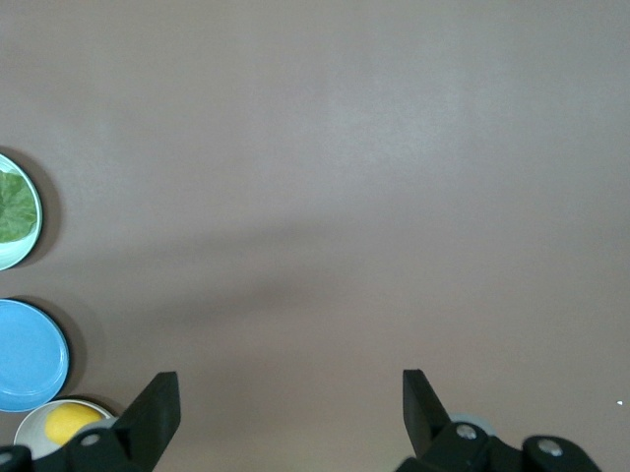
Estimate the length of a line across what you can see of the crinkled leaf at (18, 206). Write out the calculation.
Actual size ≈ 10.1 cm
Edge pixels: (18, 175), (18, 239)
Apparent size = 239 − 175 = 64 px
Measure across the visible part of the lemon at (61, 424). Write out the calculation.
Actual size ≈ 8.6 cm
Edge pixels: (46, 435), (88, 407)
Apparent size = √((88 − 46)² + (435 − 407)²) = 50 px
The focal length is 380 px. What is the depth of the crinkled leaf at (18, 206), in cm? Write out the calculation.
Depth = focal length × actual size / apparent size = 380 × 10.1 / 64 = 60.0 cm
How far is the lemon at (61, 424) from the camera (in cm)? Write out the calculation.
Depth = focal length × actual size / apparent size = 380 × 8.6 / 50 = 65.4 cm
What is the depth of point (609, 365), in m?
0.620
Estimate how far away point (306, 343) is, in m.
0.630
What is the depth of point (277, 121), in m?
0.571
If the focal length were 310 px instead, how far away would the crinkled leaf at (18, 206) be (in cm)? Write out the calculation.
Depth = focal length × actual size / apparent size = 310 × 10.1 / 64 = 48.9 cm
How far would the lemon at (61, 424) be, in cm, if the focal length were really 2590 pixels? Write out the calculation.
Depth = focal length × actual size / apparent size = 2590 × 8.6 / 50 = 445.5 cm
